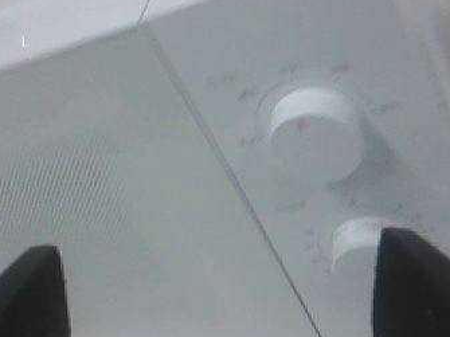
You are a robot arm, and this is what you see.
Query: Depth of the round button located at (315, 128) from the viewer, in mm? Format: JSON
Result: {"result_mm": 251}
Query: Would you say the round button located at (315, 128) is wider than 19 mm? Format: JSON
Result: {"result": true}
